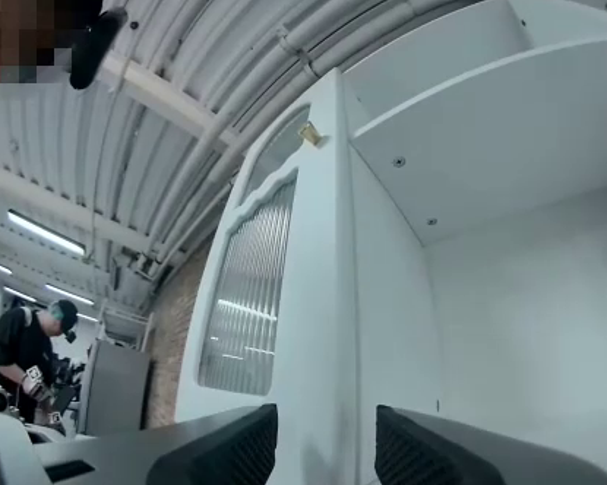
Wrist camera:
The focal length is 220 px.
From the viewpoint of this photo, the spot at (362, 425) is 3.8 inches away.
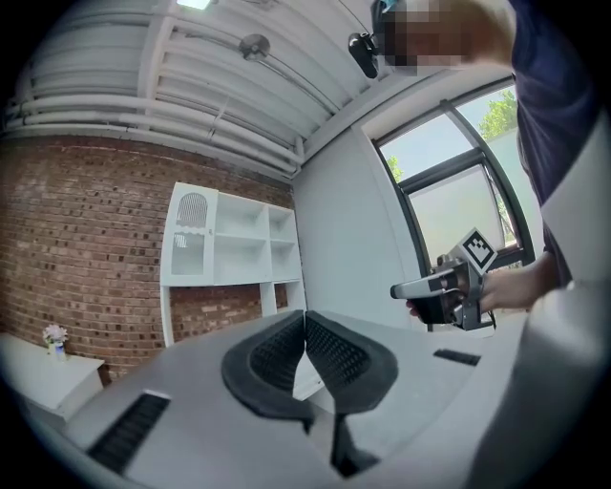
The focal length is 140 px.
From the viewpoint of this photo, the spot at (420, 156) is 43.0 inches away.
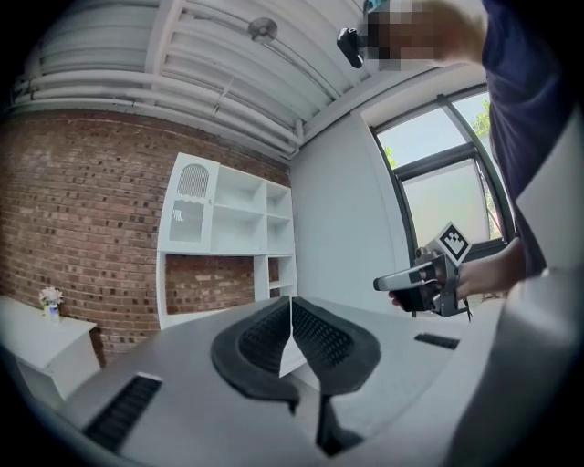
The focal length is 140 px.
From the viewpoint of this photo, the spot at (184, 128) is 38.6 inches away.
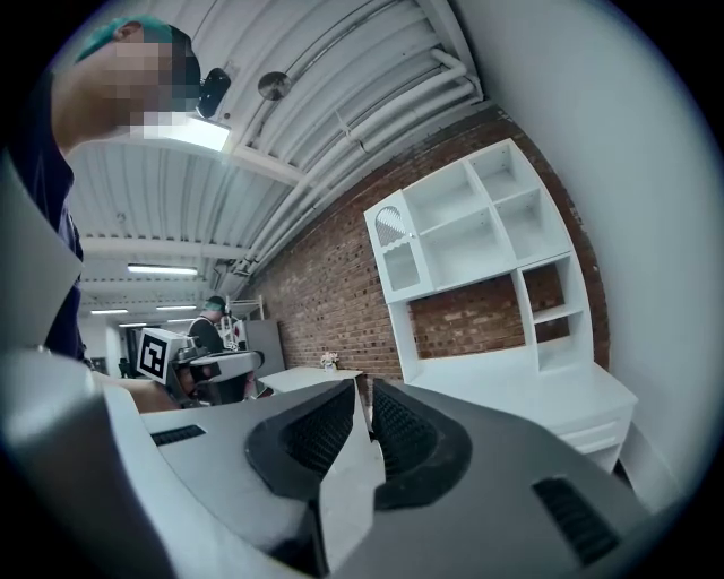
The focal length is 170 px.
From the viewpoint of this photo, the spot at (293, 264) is 88.1 inches away.
